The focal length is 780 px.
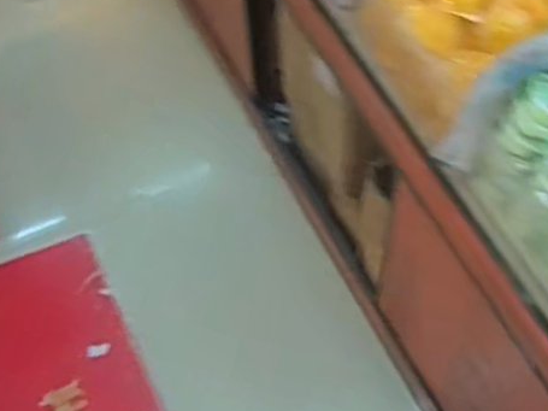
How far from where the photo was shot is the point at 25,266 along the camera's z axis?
170.3 cm

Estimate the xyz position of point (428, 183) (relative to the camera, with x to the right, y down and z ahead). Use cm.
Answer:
(22.2, -3.1, 110.2)

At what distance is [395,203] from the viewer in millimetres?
1261

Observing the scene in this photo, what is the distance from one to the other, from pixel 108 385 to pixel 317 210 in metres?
0.567

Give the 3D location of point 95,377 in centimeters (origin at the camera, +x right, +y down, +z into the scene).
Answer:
(-34.7, 34.1, 157.7)

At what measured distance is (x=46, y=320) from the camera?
5.378 feet

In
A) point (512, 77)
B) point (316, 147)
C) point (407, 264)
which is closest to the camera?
point (512, 77)

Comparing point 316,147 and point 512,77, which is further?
point 316,147

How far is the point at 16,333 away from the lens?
162.6 centimetres

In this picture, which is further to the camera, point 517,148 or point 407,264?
point 407,264

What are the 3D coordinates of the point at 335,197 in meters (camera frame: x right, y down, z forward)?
(0.129, -0.017, 1.610)

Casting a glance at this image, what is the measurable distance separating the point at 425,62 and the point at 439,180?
16.5 centimetres

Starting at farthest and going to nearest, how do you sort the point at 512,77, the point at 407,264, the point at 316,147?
the point at 316,147 → the point at 407,264 → the point at 512,77

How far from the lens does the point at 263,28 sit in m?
1.595

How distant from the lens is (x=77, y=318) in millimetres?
1642

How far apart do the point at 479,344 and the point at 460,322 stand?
0.054 metres

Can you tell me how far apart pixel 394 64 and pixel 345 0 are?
146 mm

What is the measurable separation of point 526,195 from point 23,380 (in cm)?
108.6

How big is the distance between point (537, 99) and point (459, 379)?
0.594m

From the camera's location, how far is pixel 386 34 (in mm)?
1026

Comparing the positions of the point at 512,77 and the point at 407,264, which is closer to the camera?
the point at 512,77

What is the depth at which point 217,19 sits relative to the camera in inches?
77.18

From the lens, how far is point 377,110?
3.841 ft
